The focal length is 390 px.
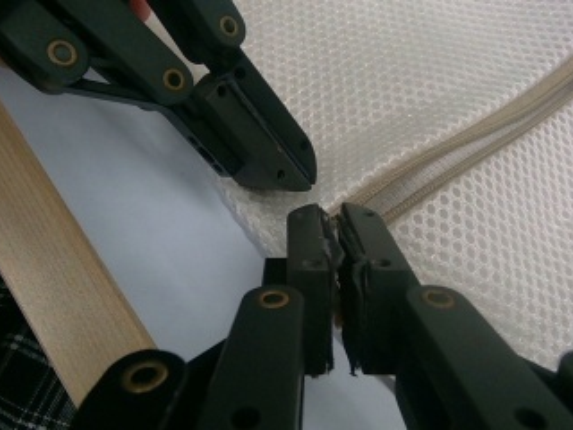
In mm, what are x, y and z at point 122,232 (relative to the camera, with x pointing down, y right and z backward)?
(5, -52, -125)

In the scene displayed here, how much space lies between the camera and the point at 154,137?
134 mm

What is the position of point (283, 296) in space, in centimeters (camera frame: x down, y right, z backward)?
(1.5, 0.0, -7.0)

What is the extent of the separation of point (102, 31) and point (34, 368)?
190 millimetres

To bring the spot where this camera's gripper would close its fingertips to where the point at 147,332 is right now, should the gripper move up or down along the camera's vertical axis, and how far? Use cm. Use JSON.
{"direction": "down", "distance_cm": 2.7}

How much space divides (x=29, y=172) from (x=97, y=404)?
0.123m

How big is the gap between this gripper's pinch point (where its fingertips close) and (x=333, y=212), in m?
0.013

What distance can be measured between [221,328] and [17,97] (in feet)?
0.353

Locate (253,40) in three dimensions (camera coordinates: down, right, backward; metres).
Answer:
(-0.059, -0.011, -0.131)

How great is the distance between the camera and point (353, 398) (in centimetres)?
10.8

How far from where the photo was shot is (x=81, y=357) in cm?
13.0

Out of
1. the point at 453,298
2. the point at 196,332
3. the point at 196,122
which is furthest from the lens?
the point at 196,332

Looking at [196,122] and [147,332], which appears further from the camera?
[147,332]

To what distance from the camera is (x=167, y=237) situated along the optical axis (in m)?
0.125

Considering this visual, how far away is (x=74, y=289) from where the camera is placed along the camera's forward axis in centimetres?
13.5

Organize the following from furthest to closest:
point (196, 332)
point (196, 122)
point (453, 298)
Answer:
point (196, 332)
point (196, 122)
point (453, 298)

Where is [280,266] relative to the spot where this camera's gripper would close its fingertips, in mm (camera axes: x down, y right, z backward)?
(3, -13, 23)

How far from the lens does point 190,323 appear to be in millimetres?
118

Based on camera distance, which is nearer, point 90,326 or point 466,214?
point 466,214

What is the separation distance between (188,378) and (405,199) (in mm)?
74

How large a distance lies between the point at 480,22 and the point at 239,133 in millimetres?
110

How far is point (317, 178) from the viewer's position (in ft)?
0.357

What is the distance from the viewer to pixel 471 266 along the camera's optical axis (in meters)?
0.100

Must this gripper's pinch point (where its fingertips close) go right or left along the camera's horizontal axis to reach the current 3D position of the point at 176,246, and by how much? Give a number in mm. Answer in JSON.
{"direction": "left", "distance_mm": 47}

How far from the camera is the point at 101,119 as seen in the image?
136mm

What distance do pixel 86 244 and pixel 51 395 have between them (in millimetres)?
108
